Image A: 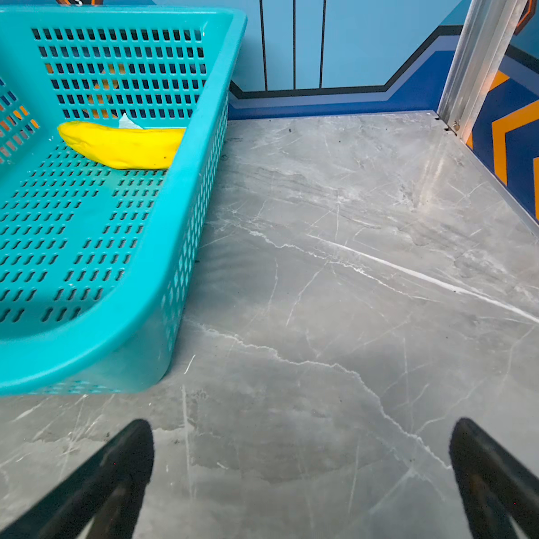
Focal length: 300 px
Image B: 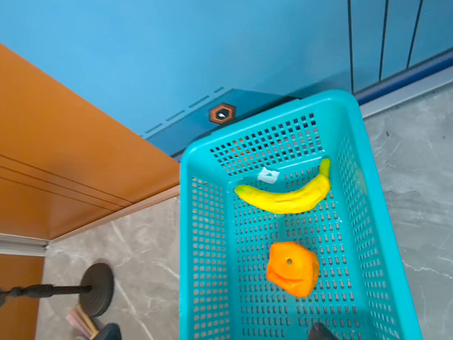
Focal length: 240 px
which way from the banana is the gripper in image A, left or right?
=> right
